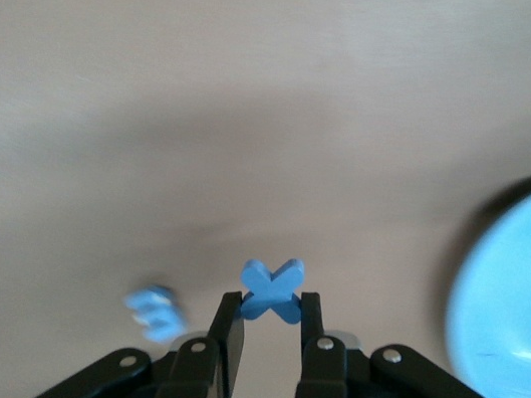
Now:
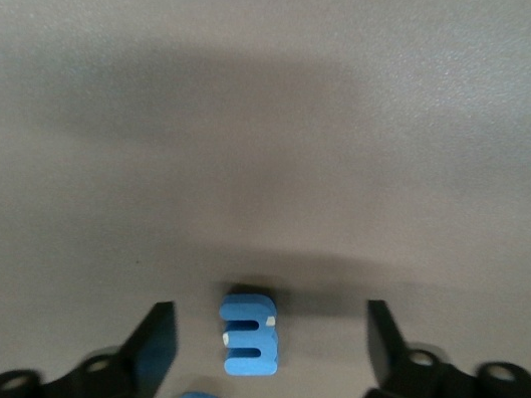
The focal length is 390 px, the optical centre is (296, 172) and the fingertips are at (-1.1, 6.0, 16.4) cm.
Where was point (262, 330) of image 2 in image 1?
[161, 308]
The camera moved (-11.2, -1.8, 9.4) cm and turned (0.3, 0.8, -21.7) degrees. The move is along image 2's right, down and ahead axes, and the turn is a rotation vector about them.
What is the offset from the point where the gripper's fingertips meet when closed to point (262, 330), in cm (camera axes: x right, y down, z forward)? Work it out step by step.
Same point in image 1: (161, 308)
Lens distortion: small
Without the rotation = (161, 308) rotated by (-0.3, -0.8, 21.7) degrees = (113, 250)
Parallax in x = 113 - 262 = -149 px
Pixels from centre = 113 - 296 = -183 px
Depth = (focal length × move right - pixels from centre × move ahead) / parallax = (390 × (-11.2) - (-183) × 9.4) / (-149) = (-4368 - (-1720.2)) / (-149) = -2647.8 / (-149) = 17.8 cm
Right of the camera = (x - centre x) × depth / focal length = (262 - 296) × 17.8 / 390 = -1.6 cm
Down from the camera = (y - centre y) × depth / focal length = (330 - 172) × 17.8 / 390 = 7.2 cm
Offset = (right, down, depth) - fingertips = (-1.6, 7.2, 17.8) - (-1.1, 6.0, 16.4) = (-0.5, 1.2, 1.4) cm
Would closing now pinch that exact spot? maybe
